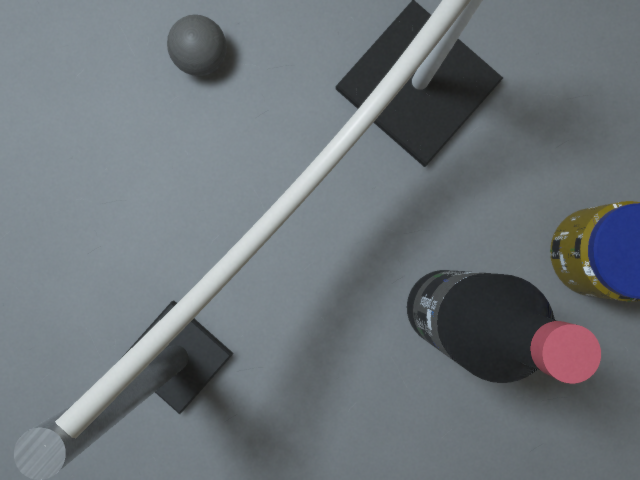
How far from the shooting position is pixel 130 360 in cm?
33.8

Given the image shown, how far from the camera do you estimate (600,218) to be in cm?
53.2

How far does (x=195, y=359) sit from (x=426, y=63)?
0.351m

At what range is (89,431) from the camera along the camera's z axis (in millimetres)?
330

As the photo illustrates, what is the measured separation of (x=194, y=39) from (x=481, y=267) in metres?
0.355

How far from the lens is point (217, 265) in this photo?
381mm

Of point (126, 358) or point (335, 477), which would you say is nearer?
point (126, 358)

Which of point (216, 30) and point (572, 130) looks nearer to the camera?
point (216, 30)

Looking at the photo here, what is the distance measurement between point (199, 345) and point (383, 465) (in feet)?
0.717

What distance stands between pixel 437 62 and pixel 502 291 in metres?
0.222

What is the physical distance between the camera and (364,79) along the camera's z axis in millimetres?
601

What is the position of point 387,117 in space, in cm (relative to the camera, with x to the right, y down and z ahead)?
(6.7, -12.1, 60.0)

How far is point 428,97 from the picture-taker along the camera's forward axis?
0.601 m

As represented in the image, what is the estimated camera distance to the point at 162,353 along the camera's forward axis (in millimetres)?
536

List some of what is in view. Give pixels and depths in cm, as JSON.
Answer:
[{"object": "ball", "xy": [196, 45], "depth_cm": 56.0}]

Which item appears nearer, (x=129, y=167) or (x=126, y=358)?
(x=126, y=358)

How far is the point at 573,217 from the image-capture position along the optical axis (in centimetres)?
58.7

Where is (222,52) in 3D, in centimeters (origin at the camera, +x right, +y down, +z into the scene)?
(-9.3, -18.0, 57.9)
